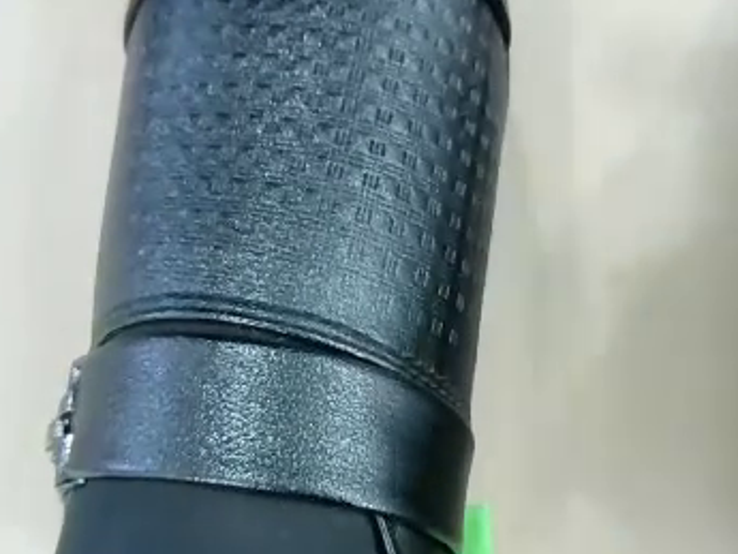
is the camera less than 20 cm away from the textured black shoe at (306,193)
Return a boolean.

true

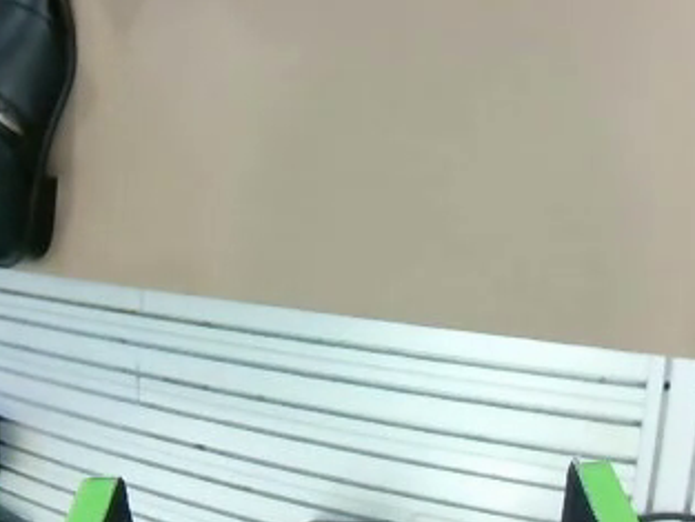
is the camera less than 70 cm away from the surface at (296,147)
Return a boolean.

true

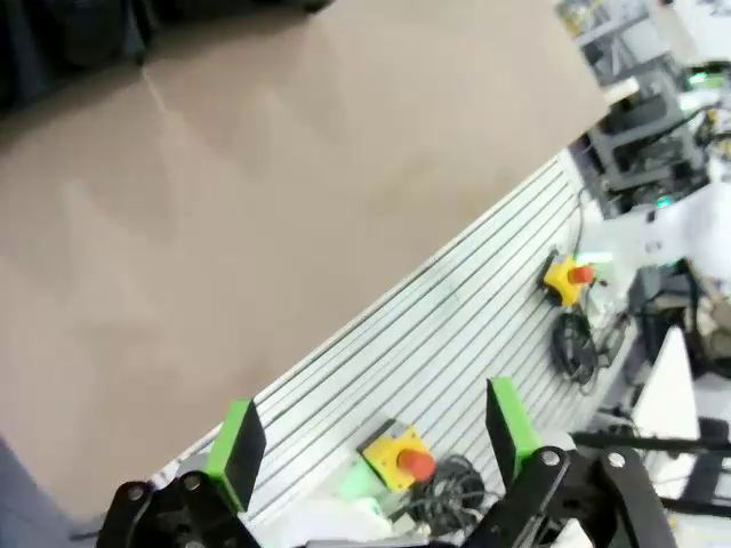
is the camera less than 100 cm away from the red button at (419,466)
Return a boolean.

true

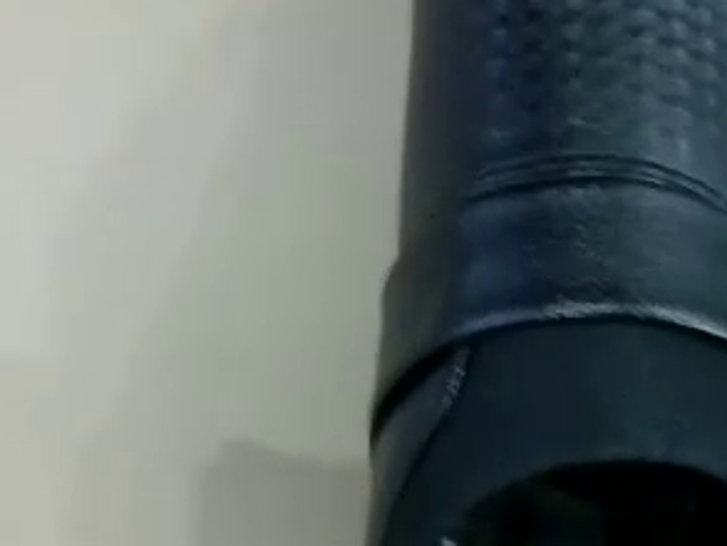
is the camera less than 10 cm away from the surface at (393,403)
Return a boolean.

false

